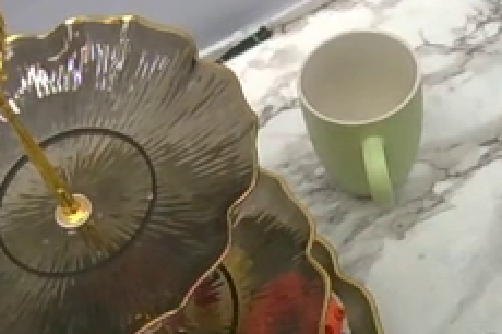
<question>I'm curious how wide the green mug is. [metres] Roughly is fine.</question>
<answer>The span of the green mug from edge to edge is 0.08 meters.</answer>
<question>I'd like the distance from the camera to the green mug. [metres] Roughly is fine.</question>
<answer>From the lens, the green mug is about 0.60 meters away.</answer>
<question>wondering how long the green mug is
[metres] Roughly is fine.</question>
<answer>At its longest, the green mug measures roughly 0.11 meters.</answer>
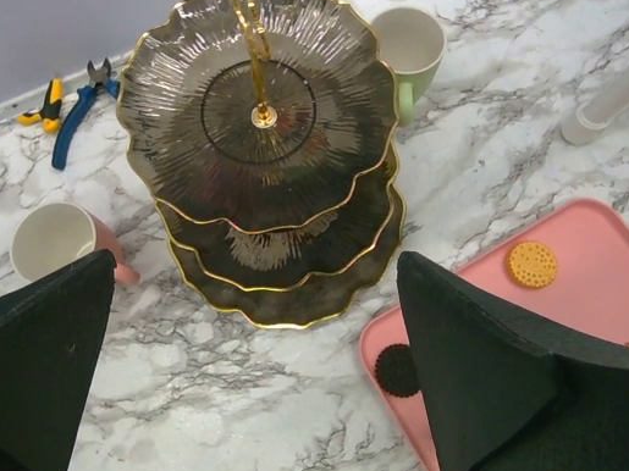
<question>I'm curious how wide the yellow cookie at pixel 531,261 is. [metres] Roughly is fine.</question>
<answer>The span of the yellow cookie at pixel 531,261 from edge to edge is 0.05 meters.</answer>
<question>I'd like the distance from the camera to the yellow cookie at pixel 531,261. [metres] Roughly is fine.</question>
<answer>From the lens, the yellow cookie at pixel 531,261 is about 0.48 meters away.</answer>
